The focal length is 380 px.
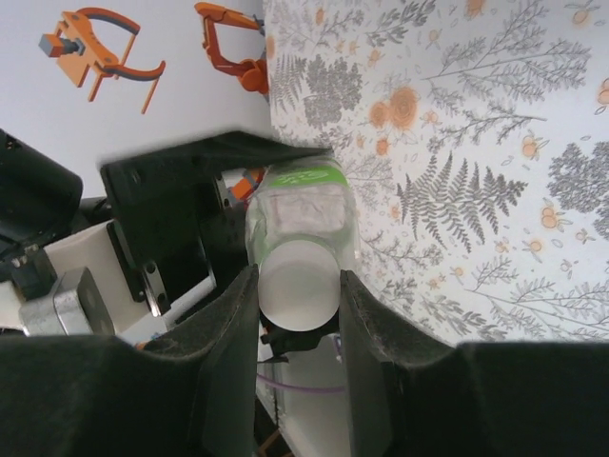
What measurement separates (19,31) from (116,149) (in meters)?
0.211

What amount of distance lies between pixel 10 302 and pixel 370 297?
0.146 m

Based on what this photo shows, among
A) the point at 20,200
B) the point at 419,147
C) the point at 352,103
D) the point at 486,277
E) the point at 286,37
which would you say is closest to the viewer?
the point at 20,200

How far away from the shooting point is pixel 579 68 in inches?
10.23

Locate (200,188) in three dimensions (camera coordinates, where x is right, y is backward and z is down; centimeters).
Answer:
(-7.0, -24.5, -2.5)

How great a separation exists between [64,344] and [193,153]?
184 millimetres

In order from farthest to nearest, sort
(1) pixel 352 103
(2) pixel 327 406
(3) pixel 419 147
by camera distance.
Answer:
(2) pixel 327 406
(1) pixel 352 103
(3) pixel 419 147

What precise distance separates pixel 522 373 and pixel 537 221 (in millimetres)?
322

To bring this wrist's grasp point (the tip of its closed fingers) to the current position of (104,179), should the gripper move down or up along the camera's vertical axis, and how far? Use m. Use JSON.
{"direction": "up", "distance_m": 0.043}

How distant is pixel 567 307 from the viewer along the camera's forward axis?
0.972 ft

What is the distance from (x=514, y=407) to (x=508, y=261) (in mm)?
343

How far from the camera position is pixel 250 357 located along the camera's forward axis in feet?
0.375

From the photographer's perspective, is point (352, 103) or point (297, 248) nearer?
point (297, 248)

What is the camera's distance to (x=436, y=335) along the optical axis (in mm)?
432

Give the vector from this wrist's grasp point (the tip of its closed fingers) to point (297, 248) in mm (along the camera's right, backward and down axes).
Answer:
(-2, 11, -11)

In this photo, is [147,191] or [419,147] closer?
[147,191]

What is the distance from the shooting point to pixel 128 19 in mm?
633

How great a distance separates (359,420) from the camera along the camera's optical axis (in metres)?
0.097

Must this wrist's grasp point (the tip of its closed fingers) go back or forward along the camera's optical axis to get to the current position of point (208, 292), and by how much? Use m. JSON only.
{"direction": "forward", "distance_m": 0.092}

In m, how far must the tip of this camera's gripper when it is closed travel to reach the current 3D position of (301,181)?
0.057

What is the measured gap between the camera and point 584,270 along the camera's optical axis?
0.280m

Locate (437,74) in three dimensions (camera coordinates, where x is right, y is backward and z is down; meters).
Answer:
(0.129, -0.366, -0.150)

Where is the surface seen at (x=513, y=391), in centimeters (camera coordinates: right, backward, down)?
(1.9, -3.3, 1.5)

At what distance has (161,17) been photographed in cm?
65.6

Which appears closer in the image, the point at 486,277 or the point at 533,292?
the point at 533,292

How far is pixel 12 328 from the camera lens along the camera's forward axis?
0.511 ft

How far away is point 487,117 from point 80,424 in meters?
0.362
